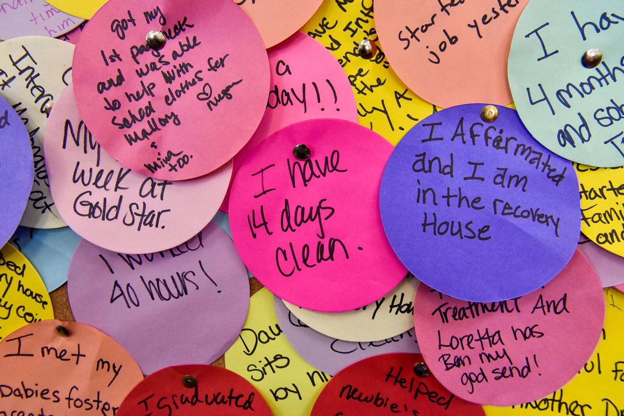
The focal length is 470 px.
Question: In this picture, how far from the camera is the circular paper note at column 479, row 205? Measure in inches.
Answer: 9.2 in.

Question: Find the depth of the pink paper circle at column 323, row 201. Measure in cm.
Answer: Maybe 24.3 cm.

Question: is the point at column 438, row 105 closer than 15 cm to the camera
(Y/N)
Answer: N.

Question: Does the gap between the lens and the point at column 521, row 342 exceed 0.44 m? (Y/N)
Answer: N.

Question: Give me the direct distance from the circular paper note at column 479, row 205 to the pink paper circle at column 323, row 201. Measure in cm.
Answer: Straight line: 7.8 cm.

